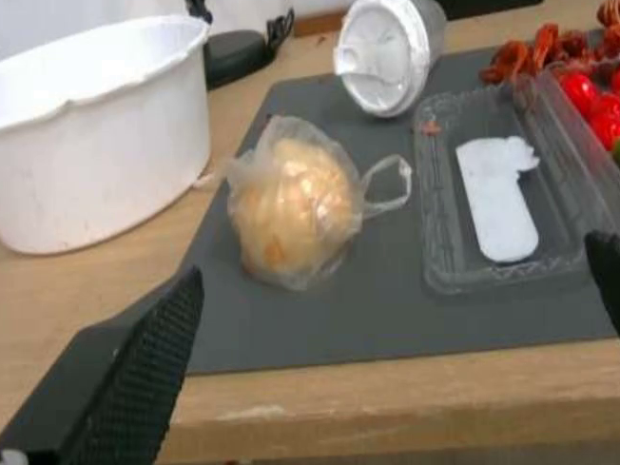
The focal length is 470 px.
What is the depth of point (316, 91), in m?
0.551
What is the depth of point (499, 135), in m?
0.375
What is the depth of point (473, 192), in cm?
32.7
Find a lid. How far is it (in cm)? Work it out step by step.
Pixel: (382, 56)
Edge pixels: (339, 37), (429, 66)
Size in the image = sqrt((429 - 339)**2 + (66 - 37)**2) = 95 px
Actual size ~ 8.7 cm
Depth = focal length * actual size / size in the image = 470 * 8.7 / 95 = 43.0 cm
